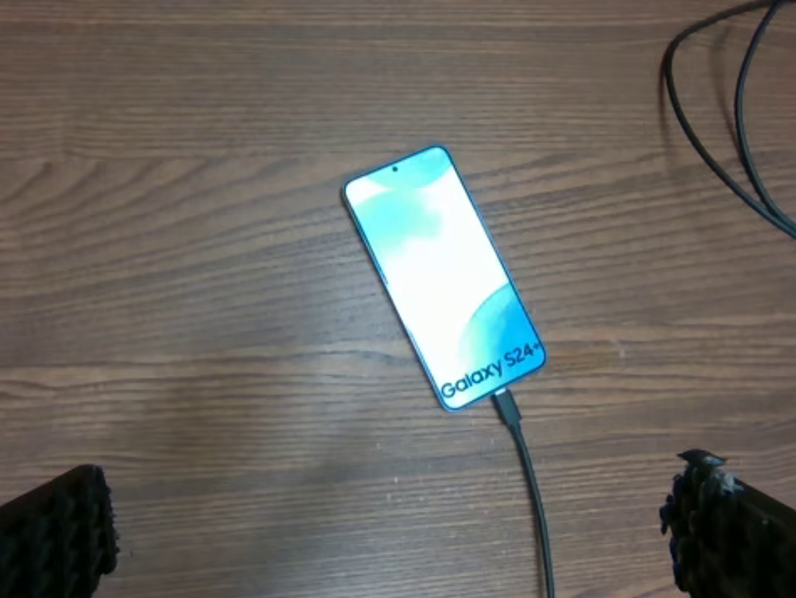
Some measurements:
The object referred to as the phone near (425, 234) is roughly 16 centimeters long.
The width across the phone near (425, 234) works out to 7 centimeters.
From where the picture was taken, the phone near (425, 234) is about 34 centimeters away.
